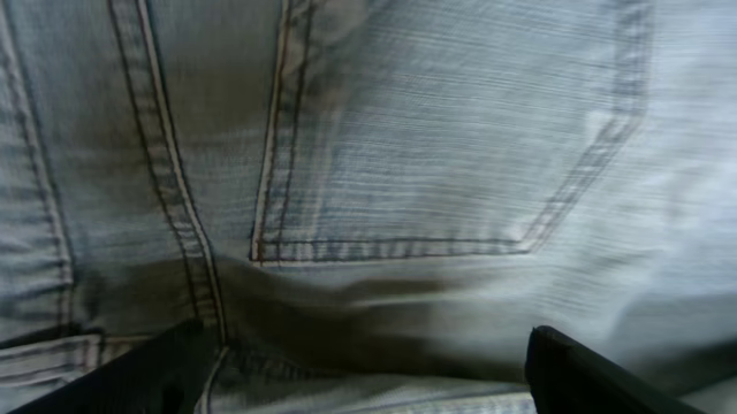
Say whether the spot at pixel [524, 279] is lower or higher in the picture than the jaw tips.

Higher.

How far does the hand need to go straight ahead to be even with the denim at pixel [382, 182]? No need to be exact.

Approximately 2 inches.

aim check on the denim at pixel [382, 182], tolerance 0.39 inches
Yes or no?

no

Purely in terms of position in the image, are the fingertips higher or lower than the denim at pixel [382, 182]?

Lower.

